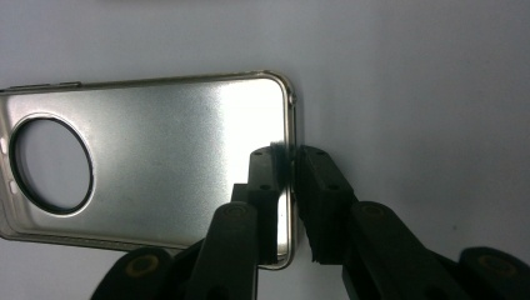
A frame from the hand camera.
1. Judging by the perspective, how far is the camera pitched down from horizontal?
71°
